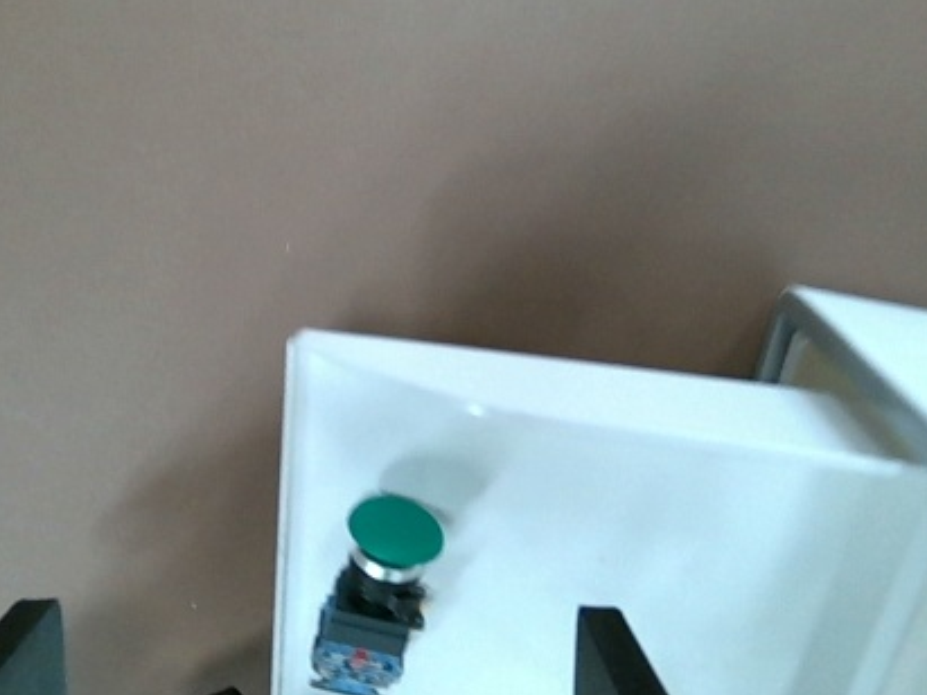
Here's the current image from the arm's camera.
The lateral offset of the round cap near x=391, y=526 from the gripper fingertips is 1.4cm to the right.
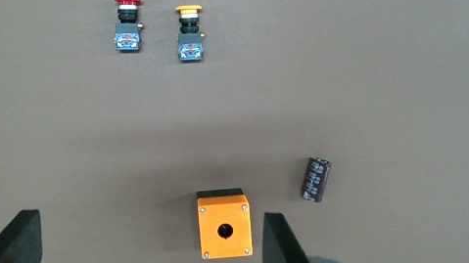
The lateral offset of the orange box near x=222, y=207 from the gripper fingertips is 7.3cm to the right.
